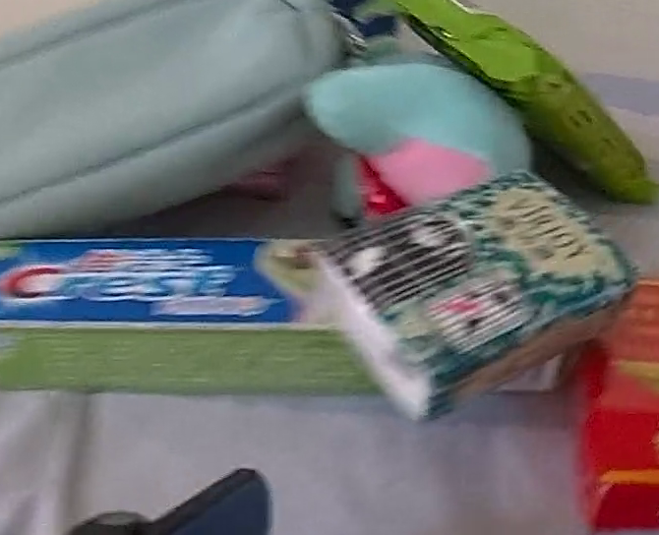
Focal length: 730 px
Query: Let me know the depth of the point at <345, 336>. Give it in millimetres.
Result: 211 mm
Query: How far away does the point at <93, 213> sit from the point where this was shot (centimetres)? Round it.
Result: 24 cm
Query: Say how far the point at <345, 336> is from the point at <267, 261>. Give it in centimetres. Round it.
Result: 4 cm
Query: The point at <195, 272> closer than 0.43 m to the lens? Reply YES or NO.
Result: YES
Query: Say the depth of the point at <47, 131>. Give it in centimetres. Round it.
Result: 26 cm
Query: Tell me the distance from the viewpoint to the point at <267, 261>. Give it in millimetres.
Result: 229 mm
